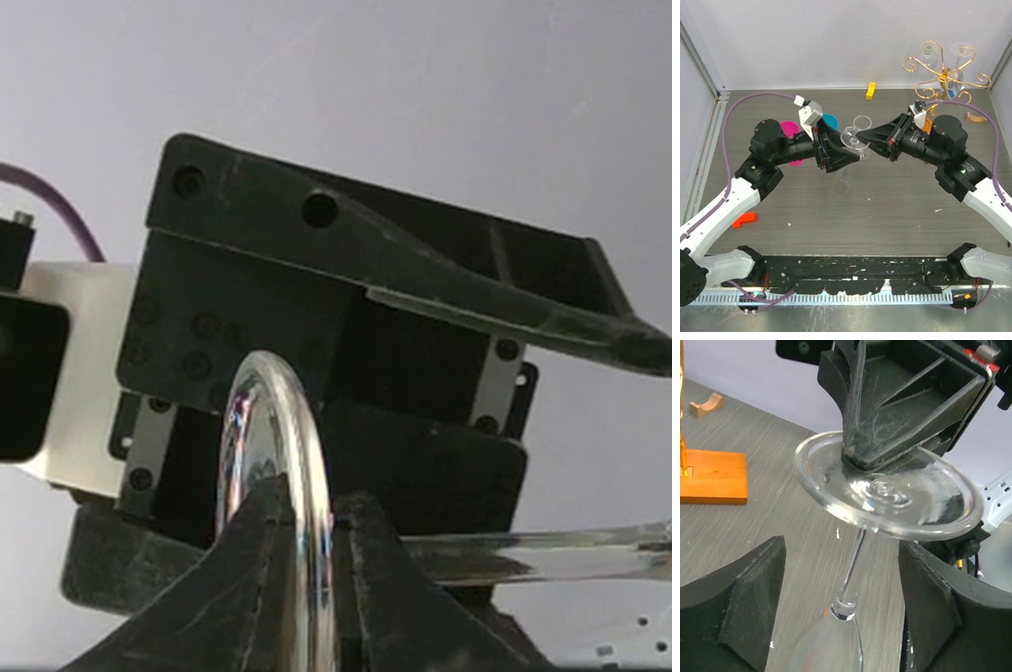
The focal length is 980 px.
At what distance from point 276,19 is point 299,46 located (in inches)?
0.97

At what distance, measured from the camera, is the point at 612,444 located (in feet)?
2.680

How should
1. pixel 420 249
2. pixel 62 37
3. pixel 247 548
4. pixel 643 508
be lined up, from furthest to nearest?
1. pixel 643 508
2. pixel 62 37
3. pixel 420 249
4. pixel 247 548

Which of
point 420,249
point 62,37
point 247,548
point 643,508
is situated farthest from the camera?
point 643,508

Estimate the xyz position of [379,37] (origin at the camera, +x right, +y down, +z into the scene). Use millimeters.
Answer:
(31, -217, 722)

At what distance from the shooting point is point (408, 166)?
0.747 metres

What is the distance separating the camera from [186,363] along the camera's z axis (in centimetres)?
22.7

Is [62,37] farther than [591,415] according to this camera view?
No

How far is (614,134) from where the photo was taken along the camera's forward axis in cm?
75.0

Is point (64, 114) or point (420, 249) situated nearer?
point (420, 249)

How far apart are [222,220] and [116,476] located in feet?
0.235

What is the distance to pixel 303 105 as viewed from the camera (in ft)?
2.397

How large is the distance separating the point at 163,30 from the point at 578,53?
30.3 cm

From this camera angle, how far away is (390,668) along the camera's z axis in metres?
0.074

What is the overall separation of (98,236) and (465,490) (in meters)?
0.567

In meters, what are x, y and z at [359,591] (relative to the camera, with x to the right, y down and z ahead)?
(0.002, 0.025, 0.095)

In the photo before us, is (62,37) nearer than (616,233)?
Yes

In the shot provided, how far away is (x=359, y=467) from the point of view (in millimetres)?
229

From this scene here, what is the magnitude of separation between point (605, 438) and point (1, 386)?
660 millimetres

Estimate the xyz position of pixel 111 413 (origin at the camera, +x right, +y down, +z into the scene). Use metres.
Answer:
(-0.055, 0.019, 0.242)

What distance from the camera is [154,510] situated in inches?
9.06

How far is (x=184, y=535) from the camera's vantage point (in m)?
0.223

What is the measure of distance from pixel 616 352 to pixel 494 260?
0.067 metres
